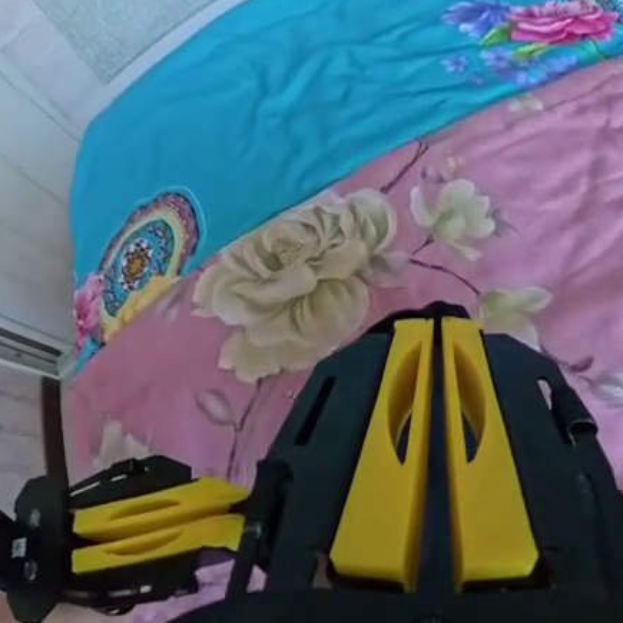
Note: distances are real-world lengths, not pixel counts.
The point at [607, 56] and the point at [544, 500] sit about 39.1 centimeters from each other.
From the point at [265, 23] to the point at [600, 338] it is 56.2 centimeters.
The z-distance from the camera to the point at [607, 56] is 24.9 centimeters.
The vector from the point at [238, 53] to the point at [281, 23] has a length of 6.9 centimeters.
The camera depth at the point at [544, 500] is 5.8 centimeters.
Looking through the camera, the point at [265, 23] is about 48.5 centimeters away.
